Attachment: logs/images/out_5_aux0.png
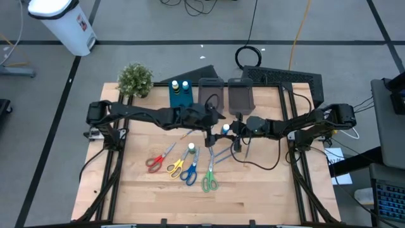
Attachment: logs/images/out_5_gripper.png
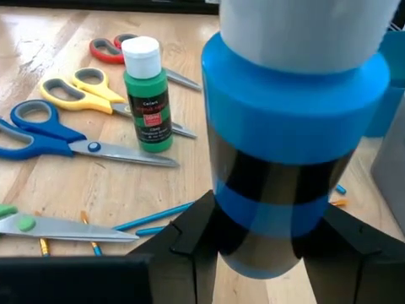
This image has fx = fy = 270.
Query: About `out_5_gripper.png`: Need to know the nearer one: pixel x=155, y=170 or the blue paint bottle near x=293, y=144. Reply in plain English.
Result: Between pixel x=155, y=170 and the blue paint bottle near x=293, y=144, the one closer to the camera is the blue paint bottle near x=293, y=144.
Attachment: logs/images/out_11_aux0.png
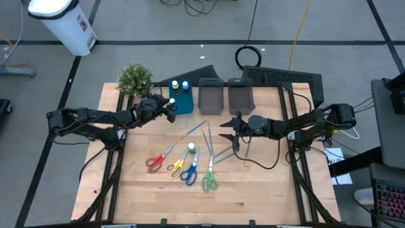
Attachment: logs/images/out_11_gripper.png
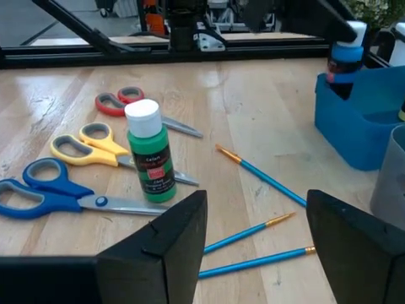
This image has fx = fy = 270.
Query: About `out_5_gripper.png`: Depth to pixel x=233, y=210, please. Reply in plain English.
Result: The camera sees pixel x=233, y=210 at a depth of 2.7 in.
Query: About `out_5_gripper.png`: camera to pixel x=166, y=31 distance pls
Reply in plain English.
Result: Looking through the camera, pixel x=166, y=31 is about 18.3 in away.
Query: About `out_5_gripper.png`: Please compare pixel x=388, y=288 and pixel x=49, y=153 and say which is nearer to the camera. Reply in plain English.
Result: Between pixel x=388, y=288 and pixel x=49, y=153, the one that comes first in depth is pixel x=388, y=288.
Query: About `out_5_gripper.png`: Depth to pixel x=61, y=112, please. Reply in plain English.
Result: Pixel x=61, y=112 is at a depth of 12.1 in.
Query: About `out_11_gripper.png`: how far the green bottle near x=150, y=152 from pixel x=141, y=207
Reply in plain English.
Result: The real-world distance between the green bottle near x=150, y=152 and pixel x=141, y=207 is approximately 2.4 in.
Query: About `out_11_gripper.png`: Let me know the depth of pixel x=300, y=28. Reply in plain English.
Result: The distance between the camera and pixel x=300, y=28 comes out to 11.5 in.
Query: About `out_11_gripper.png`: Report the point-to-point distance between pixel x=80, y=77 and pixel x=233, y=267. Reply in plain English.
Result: Pixel x=80, y=77 and pixel x=233, y=267 sit about 17.8 in from each other.
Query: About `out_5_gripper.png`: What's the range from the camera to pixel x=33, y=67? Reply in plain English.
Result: Seen from the camera, pixel x=33, y=67 lies at a depth of 14.7 in.
